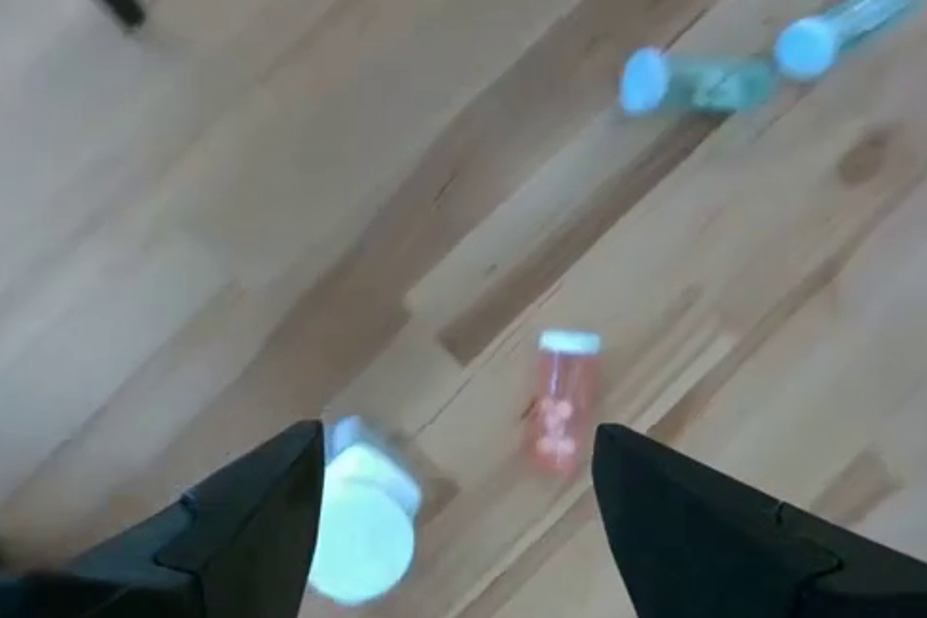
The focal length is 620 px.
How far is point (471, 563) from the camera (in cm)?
29.4
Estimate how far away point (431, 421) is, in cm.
28.5
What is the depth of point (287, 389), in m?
0.275
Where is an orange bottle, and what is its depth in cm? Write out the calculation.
Pixel: (558, 397)
Edges: (535, 398), (589, 405)
Size in pixels = sqrt((589 - 535)^2 + (405 - 398)^2) = 54 px
Actual size: about 2.7 cm
Depth = focal length * actual size / size in pixels = 620 * 2.7 / 54 = 31.0 cm
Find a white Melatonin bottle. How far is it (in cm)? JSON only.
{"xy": [361, 522], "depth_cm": 19.9}
